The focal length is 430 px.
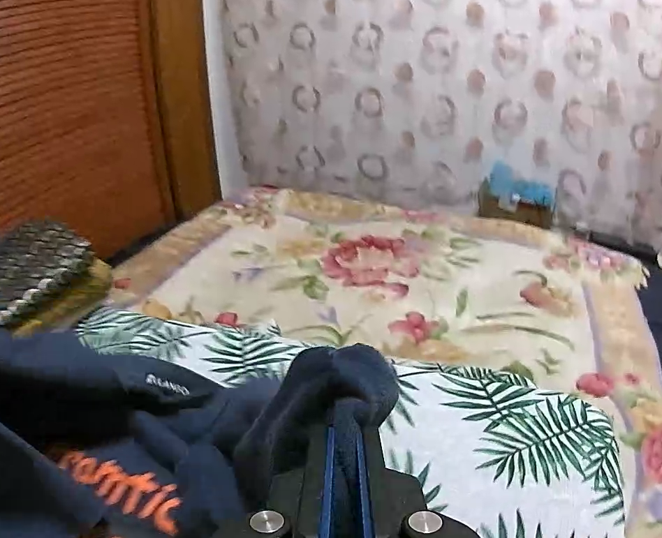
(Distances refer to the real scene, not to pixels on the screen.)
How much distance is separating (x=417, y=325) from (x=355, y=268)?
10.66 inches

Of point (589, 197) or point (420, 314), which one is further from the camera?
point (589, 197)

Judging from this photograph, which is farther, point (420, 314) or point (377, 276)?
point (377, 276)

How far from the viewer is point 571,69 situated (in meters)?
1.45

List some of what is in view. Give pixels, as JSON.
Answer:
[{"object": "shirt", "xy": [68, 412]}]

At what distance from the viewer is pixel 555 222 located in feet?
5.48

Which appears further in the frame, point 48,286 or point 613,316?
point 613,316

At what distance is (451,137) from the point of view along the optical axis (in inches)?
71.45

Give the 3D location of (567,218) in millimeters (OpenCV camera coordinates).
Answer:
(1019, -251, 1687)

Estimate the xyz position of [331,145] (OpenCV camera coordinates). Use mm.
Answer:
(-1, -600, 2047)

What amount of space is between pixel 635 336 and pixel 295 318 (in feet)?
2.44

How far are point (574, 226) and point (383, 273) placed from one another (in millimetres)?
1141

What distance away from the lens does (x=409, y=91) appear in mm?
1791

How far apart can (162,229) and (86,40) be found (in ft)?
2.10

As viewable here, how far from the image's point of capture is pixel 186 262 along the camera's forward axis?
1053 millimetres

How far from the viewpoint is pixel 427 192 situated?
6.443 feet

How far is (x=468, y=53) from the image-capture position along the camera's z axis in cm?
161.7

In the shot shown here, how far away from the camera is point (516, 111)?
164.7cm
